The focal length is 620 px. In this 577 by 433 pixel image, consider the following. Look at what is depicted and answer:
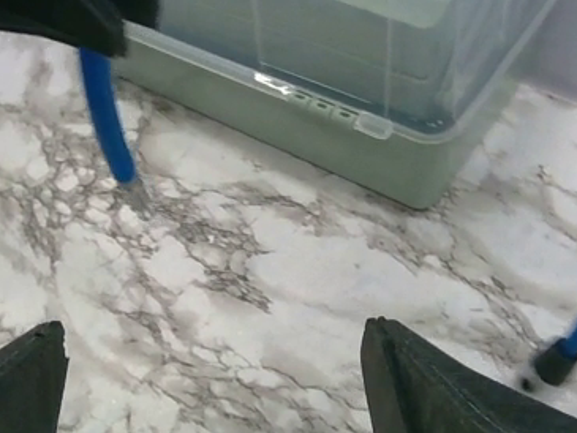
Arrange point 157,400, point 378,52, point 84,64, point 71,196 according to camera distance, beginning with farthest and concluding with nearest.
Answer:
point 71,196
point 157,400
point 378,52
point 84,64

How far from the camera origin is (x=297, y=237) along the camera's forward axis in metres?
0.535

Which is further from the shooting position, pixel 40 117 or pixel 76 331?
pixel 40 117

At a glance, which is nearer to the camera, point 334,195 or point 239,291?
point 239,291

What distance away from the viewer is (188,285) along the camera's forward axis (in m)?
0.521

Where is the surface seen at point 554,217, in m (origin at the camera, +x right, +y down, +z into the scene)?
(0.214, 0.001, 0.518)

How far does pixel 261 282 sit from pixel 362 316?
0.088 meters

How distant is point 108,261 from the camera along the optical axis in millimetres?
546

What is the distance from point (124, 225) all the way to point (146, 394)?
0.169m

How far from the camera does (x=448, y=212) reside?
532 mm

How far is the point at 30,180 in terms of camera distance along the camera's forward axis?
616 mm

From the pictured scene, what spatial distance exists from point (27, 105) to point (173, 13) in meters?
0.264

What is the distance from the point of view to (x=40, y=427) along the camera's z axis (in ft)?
0.405

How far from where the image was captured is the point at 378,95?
0.440m

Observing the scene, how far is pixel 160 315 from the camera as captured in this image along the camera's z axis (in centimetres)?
50.8

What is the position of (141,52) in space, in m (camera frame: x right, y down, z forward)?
(-0.142, -0.158, 0.599)

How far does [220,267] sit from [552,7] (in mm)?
333

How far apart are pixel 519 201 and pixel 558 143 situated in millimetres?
74

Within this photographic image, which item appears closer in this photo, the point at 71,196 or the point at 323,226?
the point at 323,226

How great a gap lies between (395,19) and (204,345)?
276 millimetres

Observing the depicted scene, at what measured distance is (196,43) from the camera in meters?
0.524

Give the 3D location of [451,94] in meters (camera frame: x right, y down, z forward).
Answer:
(0.108, -0.081, 0.427)

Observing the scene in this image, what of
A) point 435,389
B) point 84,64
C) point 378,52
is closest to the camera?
point 435,389
